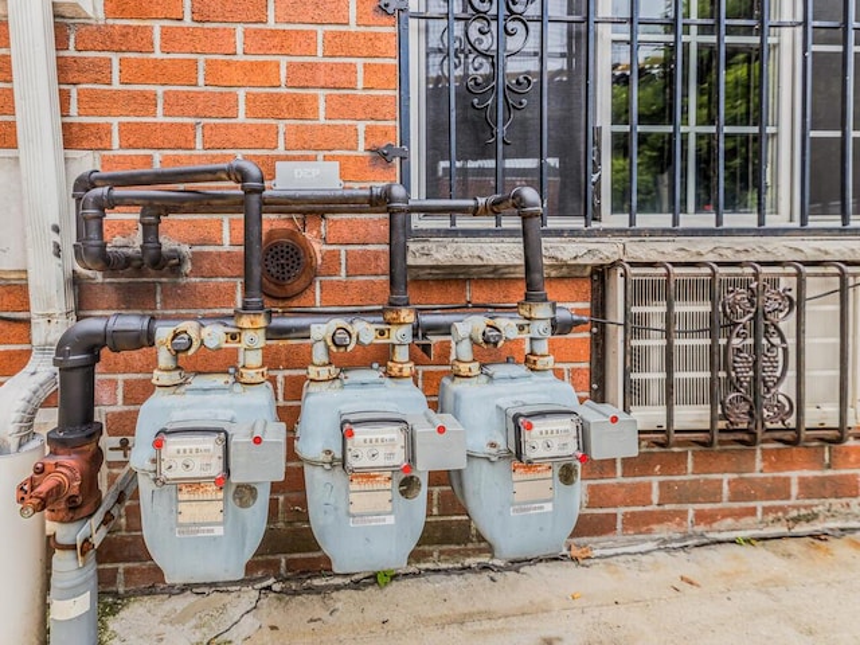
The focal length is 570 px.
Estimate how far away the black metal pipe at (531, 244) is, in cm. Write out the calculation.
Endpoints: (506, 194), (546, 301)
Real span ≈ 29.1 cm
Span in the image = √((546 − 506)² + (301 − 194)²) = 114 px
Depth = focal length × real span ÷ span in the image = 570 × 29.1 ÷ 114 = 145.5 cm
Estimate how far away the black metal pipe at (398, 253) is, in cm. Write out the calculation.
Endpoints: (396, 183), (397, 307)
Real span ≈ 30.4 cm
Span in the image = √((397 − 396)² + (307 − 183)²) = 124 px
Depth = focal length × real span ÷ span in the image = 570 × 30.4 ÷ 124 = 139.7 cm
